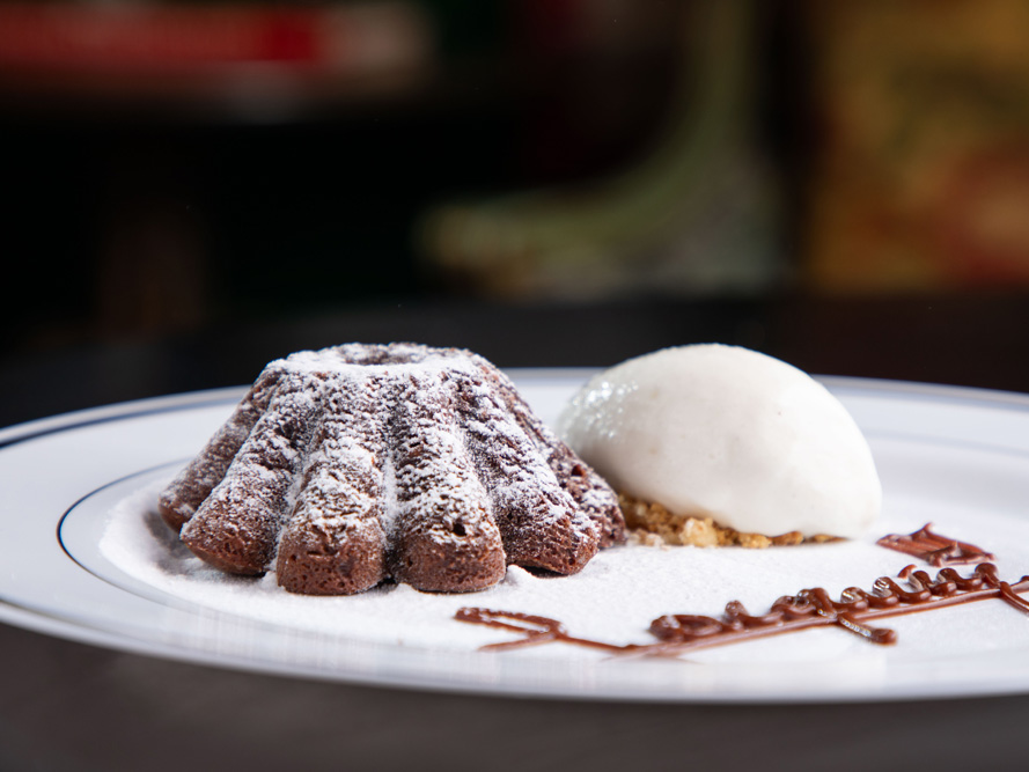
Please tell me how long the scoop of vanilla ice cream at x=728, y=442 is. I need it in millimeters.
I make the scoop of vanilla ice cream at x=728, y=442 about 65 mm.
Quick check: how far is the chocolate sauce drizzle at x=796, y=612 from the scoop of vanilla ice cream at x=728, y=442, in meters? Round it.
I get 0.07 m.
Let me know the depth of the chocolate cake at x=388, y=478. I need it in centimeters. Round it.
It's 34 cm away.
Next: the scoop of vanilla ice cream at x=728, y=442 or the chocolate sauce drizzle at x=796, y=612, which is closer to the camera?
The chocolate sauce drizzle is closer to the camera.
